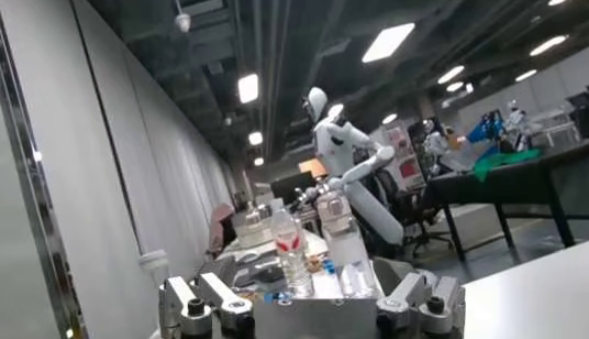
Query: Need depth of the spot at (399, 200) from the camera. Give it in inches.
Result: Around 147.9 inches.
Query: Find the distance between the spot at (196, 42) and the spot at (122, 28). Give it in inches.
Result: Around 38.4 inches.
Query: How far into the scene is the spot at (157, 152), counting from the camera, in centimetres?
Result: Around 422.6 centimetres.
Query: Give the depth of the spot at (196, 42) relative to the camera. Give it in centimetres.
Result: Around 477.7 centimetres.
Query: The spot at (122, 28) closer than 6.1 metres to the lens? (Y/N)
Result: Y.
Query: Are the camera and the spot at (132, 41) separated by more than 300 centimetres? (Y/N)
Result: Y.
